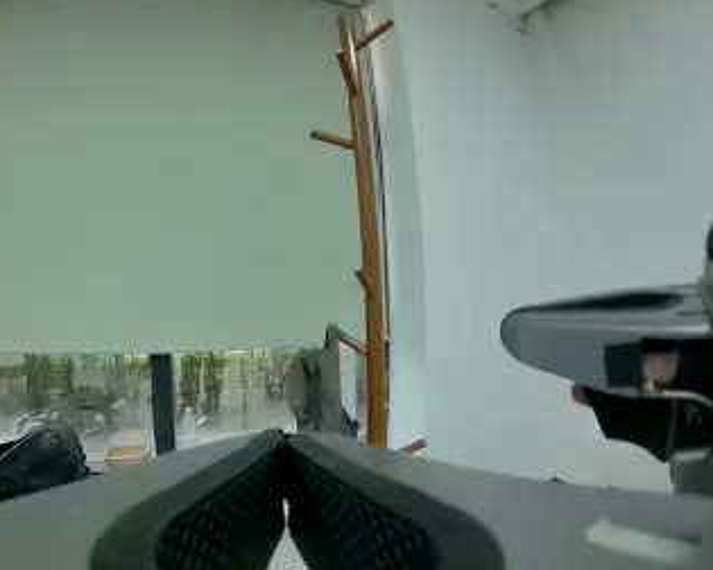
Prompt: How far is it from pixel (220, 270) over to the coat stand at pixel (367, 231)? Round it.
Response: approximately 0.72 m

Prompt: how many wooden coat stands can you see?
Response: just one

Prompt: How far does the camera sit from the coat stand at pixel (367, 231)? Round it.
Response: approximately 0.64 m

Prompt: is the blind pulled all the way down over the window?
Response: No, there's a gap at the bottom where you can see outside.

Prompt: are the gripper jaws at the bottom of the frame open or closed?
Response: closed, tips touching

